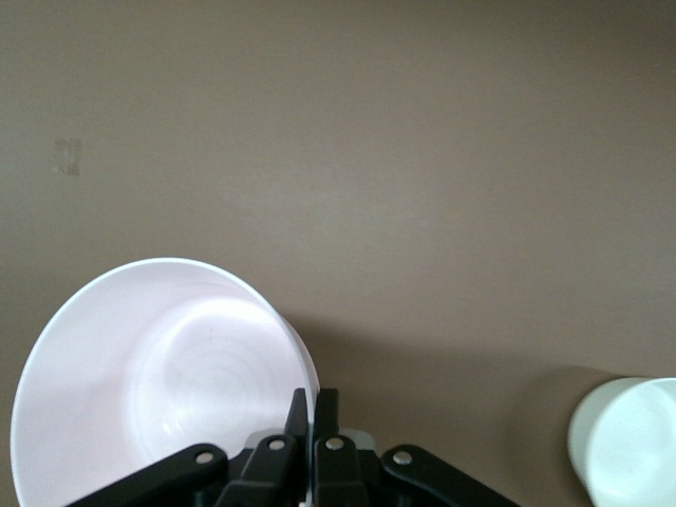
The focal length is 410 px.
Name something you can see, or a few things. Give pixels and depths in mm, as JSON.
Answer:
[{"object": "pink bowl", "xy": [158, 380], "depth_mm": 190}]

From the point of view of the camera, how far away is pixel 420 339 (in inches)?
12.64

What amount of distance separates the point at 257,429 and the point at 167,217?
204mm

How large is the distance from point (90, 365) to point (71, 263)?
19.3 cm

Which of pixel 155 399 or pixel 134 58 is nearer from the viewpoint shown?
pixel 155 399

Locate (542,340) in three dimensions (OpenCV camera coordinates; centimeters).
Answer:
(15.8, 6.5, 32.0)

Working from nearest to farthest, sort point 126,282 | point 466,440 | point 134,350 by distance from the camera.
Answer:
1. point 126,282
2. point 134,350
3. point 466,440

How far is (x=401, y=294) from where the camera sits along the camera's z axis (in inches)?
12.70

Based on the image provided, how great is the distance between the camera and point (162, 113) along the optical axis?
1.081ft

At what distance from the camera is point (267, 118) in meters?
0.328

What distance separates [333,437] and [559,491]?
289 mm

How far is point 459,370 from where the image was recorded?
1.050 ft

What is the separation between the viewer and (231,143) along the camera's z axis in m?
0.328

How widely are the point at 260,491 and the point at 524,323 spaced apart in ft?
0.926

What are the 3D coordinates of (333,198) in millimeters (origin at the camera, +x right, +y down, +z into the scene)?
(-6, -48, 326)

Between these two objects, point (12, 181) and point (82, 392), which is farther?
point (12, 181)

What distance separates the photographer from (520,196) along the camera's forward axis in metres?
0.324

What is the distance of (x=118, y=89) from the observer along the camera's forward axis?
331mm
